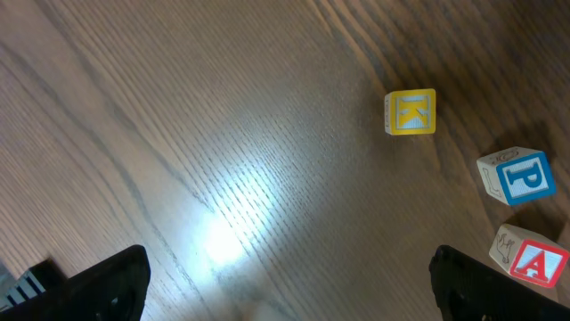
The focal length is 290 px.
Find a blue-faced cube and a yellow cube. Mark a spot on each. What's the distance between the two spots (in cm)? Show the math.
Blue-faced cube: at (513, 168), depth ≈ 19.1 cm
Yellow cube: at (408, 103), depth ≈ 19.8 cm
Gap in the image plane ≈ 8.1 cm
Depth gap = 19.8 - 19.1 = 0.7 cm
Distance = √(gap in the image plane² + depth gap²) = √(8.1² + 0.7²) = 8.1 cm
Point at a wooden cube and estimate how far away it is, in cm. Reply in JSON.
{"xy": [527, 254], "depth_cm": 19.8}
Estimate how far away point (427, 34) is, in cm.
21.6
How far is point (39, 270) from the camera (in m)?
0.322
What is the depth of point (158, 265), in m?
0.298
